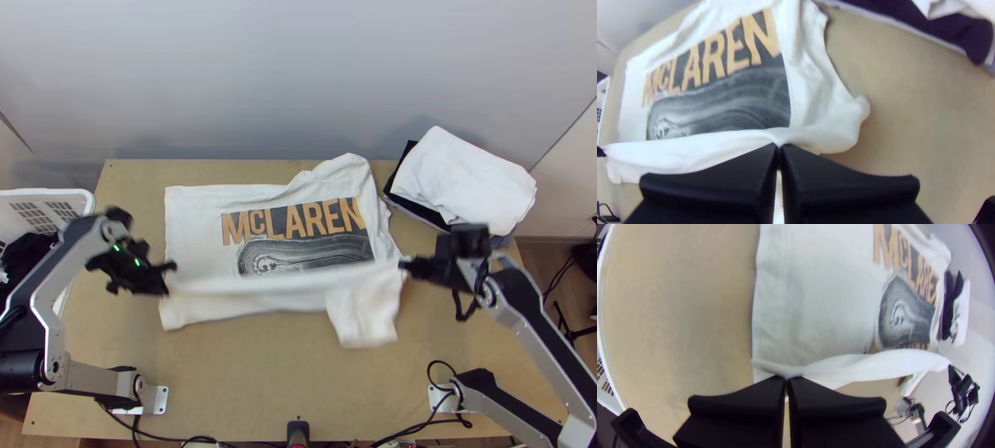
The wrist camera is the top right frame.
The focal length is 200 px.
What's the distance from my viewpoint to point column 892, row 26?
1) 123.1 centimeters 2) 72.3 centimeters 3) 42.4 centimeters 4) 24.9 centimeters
4
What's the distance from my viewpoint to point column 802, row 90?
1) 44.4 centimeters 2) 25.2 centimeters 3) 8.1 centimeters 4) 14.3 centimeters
2
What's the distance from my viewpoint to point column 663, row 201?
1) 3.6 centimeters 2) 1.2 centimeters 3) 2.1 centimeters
1
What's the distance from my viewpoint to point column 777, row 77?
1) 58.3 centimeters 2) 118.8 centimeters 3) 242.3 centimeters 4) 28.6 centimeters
4
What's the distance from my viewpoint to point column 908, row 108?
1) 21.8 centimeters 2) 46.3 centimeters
1
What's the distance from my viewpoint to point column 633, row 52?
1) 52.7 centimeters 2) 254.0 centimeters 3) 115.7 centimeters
1
